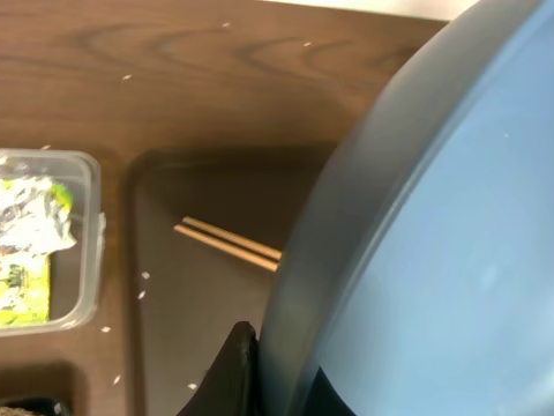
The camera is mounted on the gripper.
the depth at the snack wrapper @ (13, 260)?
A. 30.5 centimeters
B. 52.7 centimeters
A. 30.5 centimeters

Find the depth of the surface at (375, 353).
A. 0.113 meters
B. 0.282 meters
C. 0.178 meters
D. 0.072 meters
A. 0.113 meters

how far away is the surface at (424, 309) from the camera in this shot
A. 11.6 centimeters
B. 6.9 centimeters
A. 11.6 centimeters

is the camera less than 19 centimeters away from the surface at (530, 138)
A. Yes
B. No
A. Yes

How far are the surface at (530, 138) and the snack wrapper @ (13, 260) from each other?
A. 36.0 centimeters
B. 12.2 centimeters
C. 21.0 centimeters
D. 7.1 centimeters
A. 36.0 centimeters

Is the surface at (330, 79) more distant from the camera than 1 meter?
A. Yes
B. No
B. No

